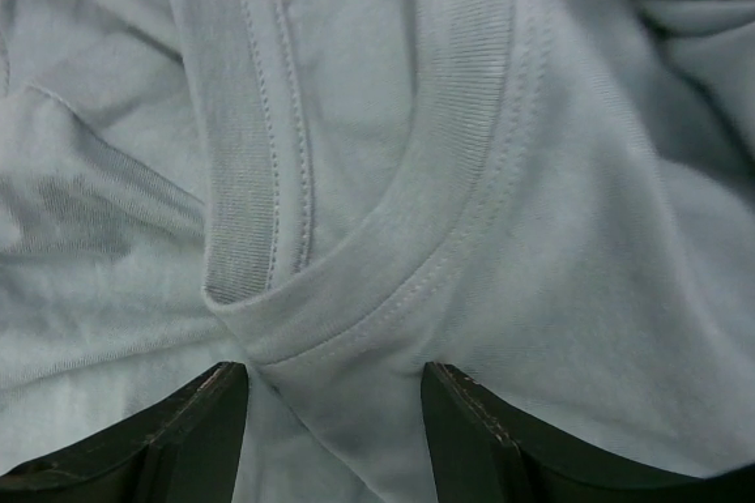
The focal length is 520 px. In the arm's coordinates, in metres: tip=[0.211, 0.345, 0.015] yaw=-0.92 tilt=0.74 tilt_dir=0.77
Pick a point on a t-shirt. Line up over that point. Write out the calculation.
T-shirt: at (329, 190)
Going straight down, the gripper lands at: (332, 374)
Gap right in the image ~ 0.001 m
Gap up in the image ~ 0.051 m
Image right, in the arm's axes = (cos(yaw), sin(yaw)) = (cos(-0.92), sin(-0.92)) = (0.606, -0.796)
Image up, in the arm's axes = (-sin(yaw), cos(yaw)) = (0.796, 0.606)
Move = gap right * image right + gap up * image up = 0.001 * (0.606, -0.796) + 0.051 * (0.796, 0.606) = (0.041, 0.030) m
Goal = tip + move = (0.211, 0.345) + (0.041, 0.030) = (0.252, 0.375) m
Length of the move = sqrt(0.041**2 + 0.030**2) = 0.051 m
Lined up to begin with (within 0.02 m)? 0.051 >= 0.02, so no
